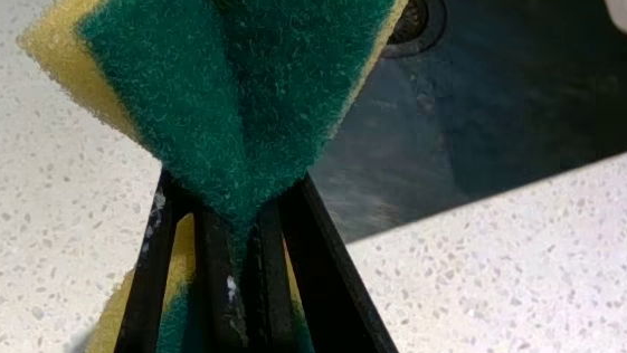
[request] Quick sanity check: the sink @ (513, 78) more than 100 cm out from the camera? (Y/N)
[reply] N.
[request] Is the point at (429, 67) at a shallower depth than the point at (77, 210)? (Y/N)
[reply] N.
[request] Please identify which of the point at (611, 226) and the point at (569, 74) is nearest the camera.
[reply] The point at (611, 226).
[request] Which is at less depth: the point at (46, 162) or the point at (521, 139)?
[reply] The point at (46, 162).
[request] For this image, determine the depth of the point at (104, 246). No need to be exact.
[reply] 33 cm.
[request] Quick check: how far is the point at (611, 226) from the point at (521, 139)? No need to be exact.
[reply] 30 cm.
